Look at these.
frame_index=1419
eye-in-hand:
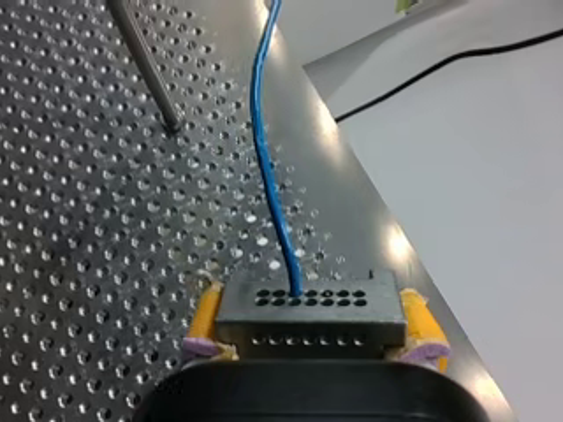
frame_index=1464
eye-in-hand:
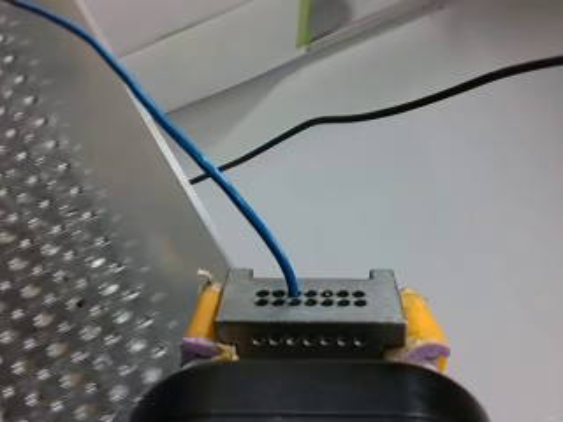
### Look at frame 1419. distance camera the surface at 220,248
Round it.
15 in.

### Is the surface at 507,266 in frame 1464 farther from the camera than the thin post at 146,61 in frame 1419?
Yep.

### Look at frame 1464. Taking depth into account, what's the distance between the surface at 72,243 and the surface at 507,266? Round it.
38 in.

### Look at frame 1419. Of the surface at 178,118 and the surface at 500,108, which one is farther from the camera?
The surface at 500,108.

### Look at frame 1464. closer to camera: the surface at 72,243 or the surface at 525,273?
The surface at 72,243.

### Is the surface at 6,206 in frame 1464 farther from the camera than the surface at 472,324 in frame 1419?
Nope.

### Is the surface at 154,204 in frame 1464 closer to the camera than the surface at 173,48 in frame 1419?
Yep.

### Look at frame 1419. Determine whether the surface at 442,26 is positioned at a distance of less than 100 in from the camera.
Yep.

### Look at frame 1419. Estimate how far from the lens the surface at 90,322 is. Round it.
14 in.

